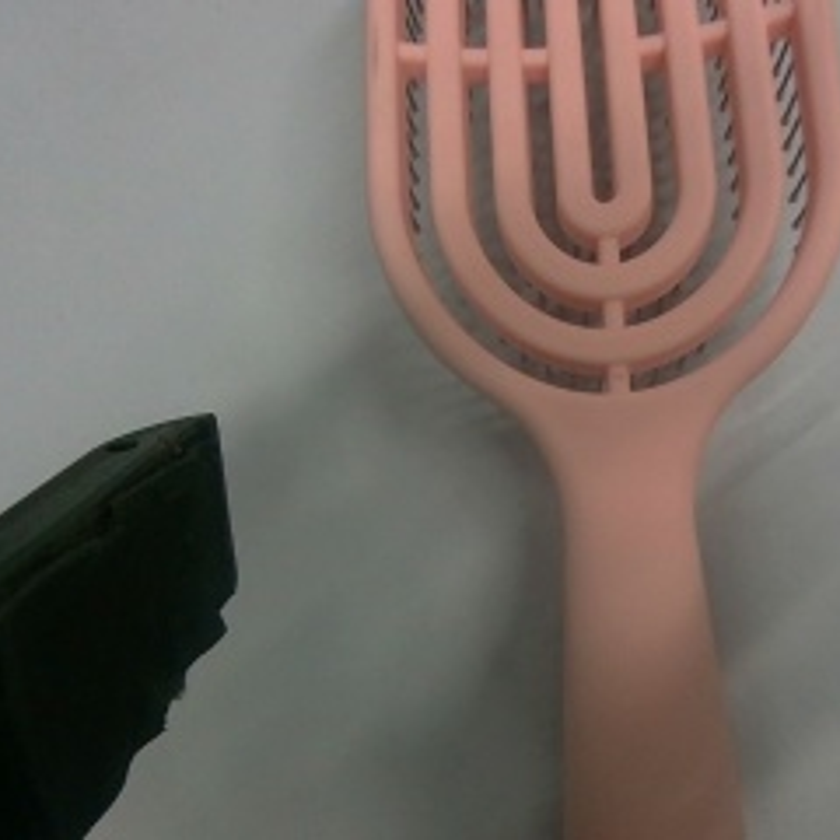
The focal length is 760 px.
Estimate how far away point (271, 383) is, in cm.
15.1
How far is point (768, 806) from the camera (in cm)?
12.6
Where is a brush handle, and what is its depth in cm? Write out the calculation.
Position in the image: (652, 789)
Edges: (565, 649), (715, 649)
Apparent size = 715 − 565 = 150 px
True size ≈ 2.1 cm
Distance = focal length × true size ÷ apparent size = 760 × 2.1 ÷ 150 = 10.6 cm
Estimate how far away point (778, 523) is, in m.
0.135
